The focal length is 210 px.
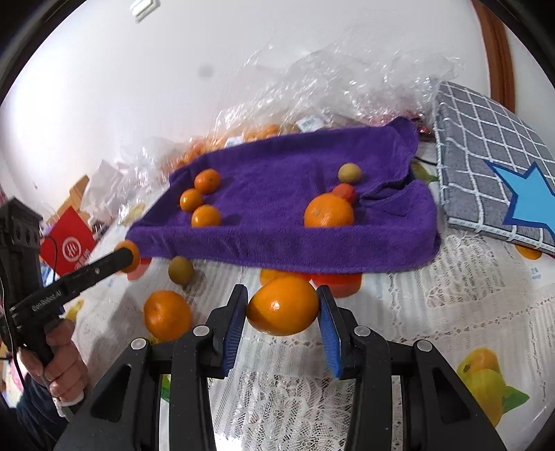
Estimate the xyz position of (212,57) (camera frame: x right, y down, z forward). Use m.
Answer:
(-0.162, -0.417, 0.350)

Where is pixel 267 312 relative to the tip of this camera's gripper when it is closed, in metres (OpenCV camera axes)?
(-0.008, 0.001, -0.029)

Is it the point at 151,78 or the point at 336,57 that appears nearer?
the point at 336,57

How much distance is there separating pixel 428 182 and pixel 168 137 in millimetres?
640

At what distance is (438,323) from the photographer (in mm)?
103

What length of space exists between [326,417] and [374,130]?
0.310 m

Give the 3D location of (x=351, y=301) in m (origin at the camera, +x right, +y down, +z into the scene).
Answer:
(0.048, 0.046, 0.139)

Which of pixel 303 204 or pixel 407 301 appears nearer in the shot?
pixel 407 301

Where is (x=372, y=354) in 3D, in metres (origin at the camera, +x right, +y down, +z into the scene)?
(0.032, 0.042, 0.063)

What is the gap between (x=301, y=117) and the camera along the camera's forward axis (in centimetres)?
33.4

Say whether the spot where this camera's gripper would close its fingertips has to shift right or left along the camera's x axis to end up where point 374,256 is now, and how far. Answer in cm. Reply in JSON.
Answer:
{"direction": "right", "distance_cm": 6.1}

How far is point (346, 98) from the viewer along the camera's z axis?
0.986 feet

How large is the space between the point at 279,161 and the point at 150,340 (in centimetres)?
28.8

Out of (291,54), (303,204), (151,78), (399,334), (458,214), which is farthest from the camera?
(151,78)

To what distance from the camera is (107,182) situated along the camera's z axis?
0.474m

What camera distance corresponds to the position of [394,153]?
0.216m

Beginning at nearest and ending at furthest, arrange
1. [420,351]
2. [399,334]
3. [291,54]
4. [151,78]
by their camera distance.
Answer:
[420,351] < [399,334] < [291,54] < [151,78]

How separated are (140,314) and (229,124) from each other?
39.7 centimetres

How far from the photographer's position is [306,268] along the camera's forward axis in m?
0.162

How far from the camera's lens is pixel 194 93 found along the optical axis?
42.1cm

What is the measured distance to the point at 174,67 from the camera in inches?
14.45

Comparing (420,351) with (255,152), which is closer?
(420,351)

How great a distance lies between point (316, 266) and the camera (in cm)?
15.7

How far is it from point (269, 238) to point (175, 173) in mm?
265

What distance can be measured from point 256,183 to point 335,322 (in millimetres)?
235

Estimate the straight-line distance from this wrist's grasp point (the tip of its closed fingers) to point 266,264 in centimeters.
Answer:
5.1

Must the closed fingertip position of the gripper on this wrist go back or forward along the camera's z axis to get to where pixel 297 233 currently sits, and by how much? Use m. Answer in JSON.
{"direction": "forward", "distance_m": 0.019}
